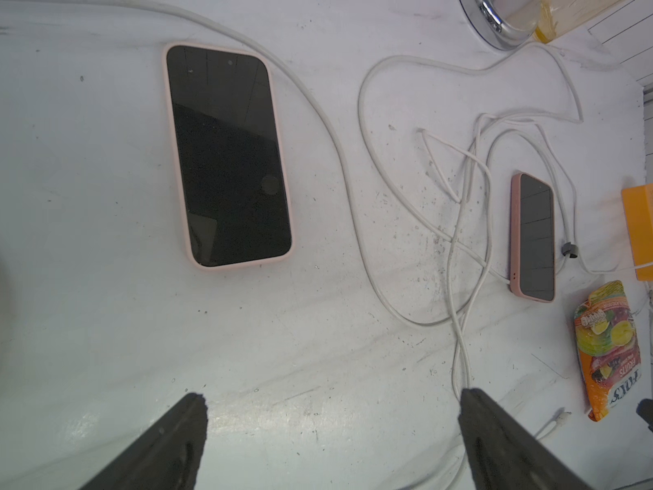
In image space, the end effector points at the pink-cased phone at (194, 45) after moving up.
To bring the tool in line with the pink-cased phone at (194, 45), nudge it left.
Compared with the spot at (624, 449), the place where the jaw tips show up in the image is higher.
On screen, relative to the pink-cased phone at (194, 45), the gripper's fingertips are lower.
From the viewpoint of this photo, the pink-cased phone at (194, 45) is 19.3 cm away.
